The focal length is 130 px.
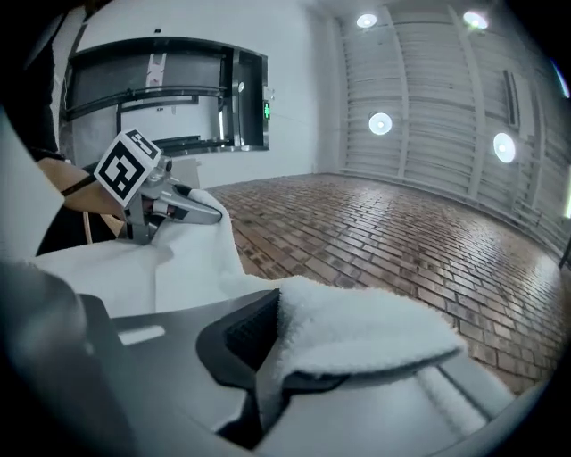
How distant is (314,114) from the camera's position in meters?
2.453

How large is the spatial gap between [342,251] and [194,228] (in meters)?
0.482

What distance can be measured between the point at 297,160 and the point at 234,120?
141.7cm

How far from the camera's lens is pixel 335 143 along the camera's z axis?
283.0cm

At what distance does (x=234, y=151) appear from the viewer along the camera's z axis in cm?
187.6

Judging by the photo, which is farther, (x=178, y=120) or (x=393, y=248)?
(x=178, y=120)

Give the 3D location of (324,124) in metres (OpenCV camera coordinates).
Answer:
(0.930, -2.422, 2.703)

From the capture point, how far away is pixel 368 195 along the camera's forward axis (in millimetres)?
1267

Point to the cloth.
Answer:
(367, 330)

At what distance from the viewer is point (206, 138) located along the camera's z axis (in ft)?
5.481

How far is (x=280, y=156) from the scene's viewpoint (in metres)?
2.360

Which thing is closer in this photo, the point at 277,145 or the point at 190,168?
the point at 190,168

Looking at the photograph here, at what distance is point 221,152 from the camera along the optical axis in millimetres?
1777

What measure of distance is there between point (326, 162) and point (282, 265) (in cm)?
335.2

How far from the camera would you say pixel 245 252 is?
50.7 cm

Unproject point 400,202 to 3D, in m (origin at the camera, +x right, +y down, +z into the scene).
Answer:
(1.126, -0.236, 1.079)

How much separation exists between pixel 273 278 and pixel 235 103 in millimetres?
2396

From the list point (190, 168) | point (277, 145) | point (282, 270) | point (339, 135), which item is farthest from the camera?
point (339, 135)
